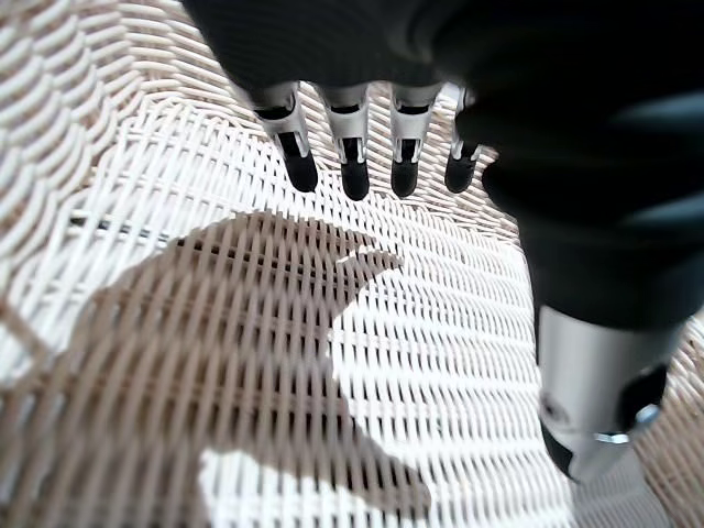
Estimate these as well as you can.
From the viewpoint of this photo, the point at (640, 233) is 4.6 cm away.
The camera depth at the point at (578, 465) is 7.6 cm.
The depth of the point at (363, 271) is 17.9 cm.
The camera depth at the point at (656, 497) is 19.5 cm.
Relative to the camera, the point at (145, 182) sits at a depth of 14.2 cm.
The point at (443, 270) sits 21.7 cm from the camera.
Measured from the camera, the point at (120, 361) is 10.1 cm away.
